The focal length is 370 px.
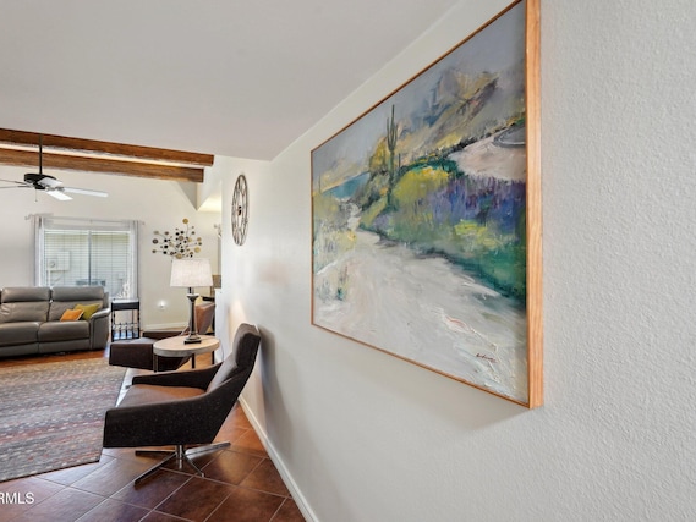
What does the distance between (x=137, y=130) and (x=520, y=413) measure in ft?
6.92

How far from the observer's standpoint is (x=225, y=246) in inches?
165

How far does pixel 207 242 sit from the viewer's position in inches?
301

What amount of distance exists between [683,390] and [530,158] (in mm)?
486

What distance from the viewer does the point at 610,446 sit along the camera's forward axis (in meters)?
0.69

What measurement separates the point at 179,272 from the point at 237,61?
7.91ft

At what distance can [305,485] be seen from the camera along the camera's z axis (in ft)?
6.59

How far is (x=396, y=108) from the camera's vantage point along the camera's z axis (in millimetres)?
1232

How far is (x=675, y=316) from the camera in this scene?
0.61 metres

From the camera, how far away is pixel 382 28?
3.64 ft

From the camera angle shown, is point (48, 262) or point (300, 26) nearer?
point (300, 26)

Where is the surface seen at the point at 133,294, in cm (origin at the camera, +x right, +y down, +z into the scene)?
(-413, 64, 693)

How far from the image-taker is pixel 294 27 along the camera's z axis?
1083 millimetres

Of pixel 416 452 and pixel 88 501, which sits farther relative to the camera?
pixel 88 501

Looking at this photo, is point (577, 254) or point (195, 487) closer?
point (577, 254)

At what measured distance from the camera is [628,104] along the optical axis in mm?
666

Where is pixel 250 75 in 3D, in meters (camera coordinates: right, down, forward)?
(-0.37, -0.69, 1.35)

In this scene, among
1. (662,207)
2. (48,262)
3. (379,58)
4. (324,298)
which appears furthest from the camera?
(48,262)

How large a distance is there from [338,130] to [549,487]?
1458 millimetres

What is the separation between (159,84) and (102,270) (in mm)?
6764

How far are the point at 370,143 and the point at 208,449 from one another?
245 cm

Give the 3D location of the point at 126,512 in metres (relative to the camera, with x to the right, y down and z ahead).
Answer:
(-1.21, 1.38, 1.97)

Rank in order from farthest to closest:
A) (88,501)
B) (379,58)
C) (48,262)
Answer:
(48,262) → (88,501) → (379,58)
